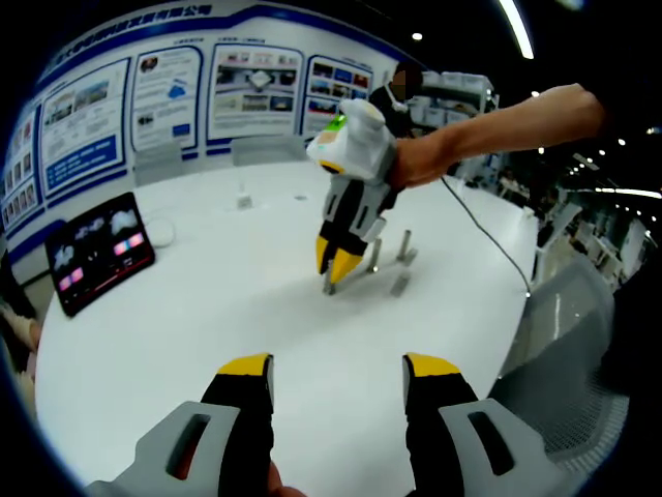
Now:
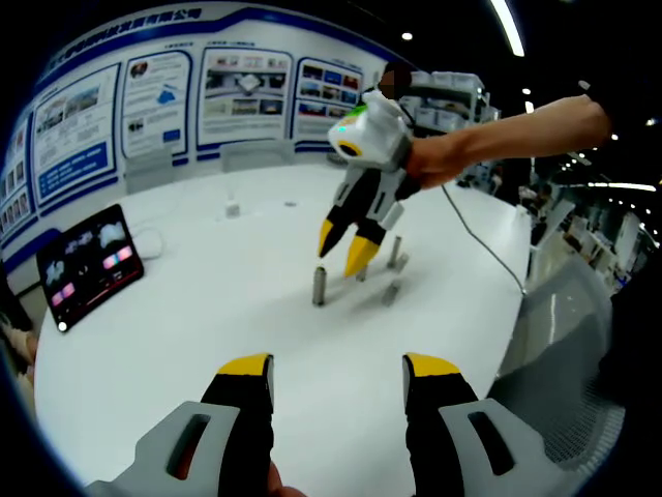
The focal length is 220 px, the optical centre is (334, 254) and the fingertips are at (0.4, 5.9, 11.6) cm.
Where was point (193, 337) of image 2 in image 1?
[200, 326]
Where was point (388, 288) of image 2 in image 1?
[397, 280]
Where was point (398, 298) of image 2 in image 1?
[406, 291]
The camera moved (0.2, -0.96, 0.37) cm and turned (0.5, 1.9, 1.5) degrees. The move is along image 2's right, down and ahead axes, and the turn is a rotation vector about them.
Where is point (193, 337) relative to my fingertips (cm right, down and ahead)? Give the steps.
Same point in image 1: (200, 326)
Lens distortion: too large to triangulate
Depth by eye ≈ 21.1 cm
Right of the camera ≈ -16.9 cm
Down from the camera ≈ 10.0 cm
Offset = (right, down, depth) − fingertips = (-16.9, 10.0, 21.1) − (0.4, 5.9, 11.6) = (-17.3, 4.1, 9.5) cm
Would the fingertips close on that exact spot? no
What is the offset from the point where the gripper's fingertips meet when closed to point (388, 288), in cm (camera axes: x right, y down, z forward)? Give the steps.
Same point in image 1: (397, 280)
Lens distortion: small
Corrected for the turn = (397, 280) rotated by (-0.5, -1.9, -1.5) degrees = (390, 280)
Parallax in y = 280 − 288 = -8 px, too small to triangulate
Depth by eye ≈ 32.7 cm
Right of the camera ≈ 8.3 cm
Down from the camera ≈ 5.3 cm
Offset = (right, down, depth) − fingertips = (8.3, 5.3, 32.7) − (0.4, 5.9, 11.6) = (7.9, -0.6, 21.1) cm
Would the fingertips close on that exact spot? no
